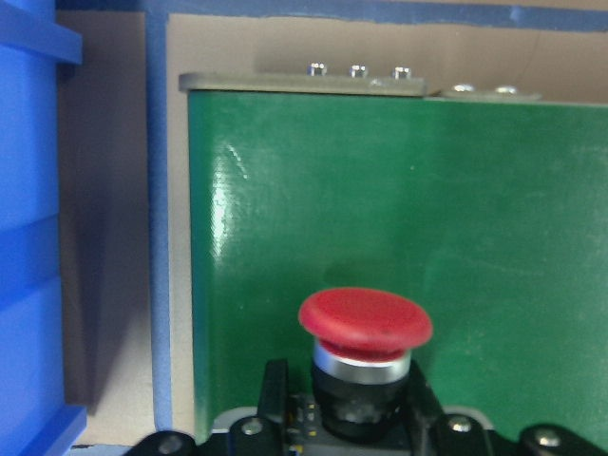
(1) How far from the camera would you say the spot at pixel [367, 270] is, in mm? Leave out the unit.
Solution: 160
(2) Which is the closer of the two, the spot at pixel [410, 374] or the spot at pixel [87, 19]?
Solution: spot at pixel [410, 374]
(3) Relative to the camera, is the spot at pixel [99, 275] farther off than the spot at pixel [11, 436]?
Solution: Yes
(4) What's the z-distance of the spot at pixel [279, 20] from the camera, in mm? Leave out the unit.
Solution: 207
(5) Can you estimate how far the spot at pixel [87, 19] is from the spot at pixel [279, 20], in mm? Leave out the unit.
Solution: 91
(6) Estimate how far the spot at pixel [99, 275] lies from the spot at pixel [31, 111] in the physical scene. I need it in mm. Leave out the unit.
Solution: 87
